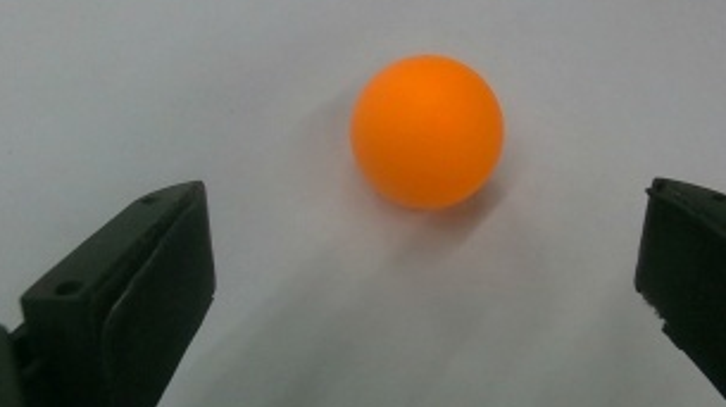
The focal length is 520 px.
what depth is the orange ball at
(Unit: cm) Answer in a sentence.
The camera is 12.0 cm from the orange ball.
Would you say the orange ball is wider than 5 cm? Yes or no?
No.
